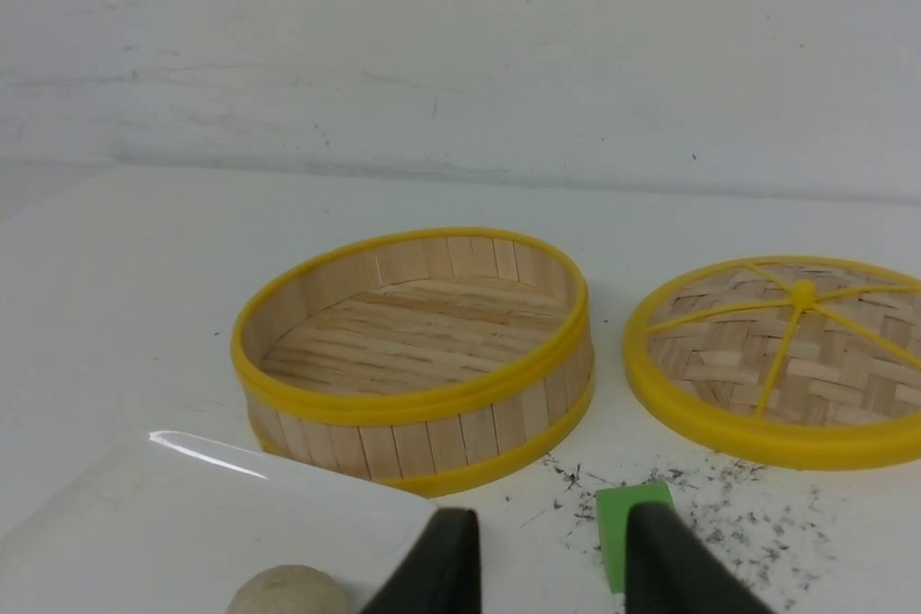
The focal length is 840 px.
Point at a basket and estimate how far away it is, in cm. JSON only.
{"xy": [412, 345], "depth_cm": 55.5}
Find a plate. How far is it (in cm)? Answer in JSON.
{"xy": [106, 584], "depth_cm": 42.7}
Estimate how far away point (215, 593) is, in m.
0.412
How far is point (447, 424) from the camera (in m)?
0.442
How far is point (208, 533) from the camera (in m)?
0.450
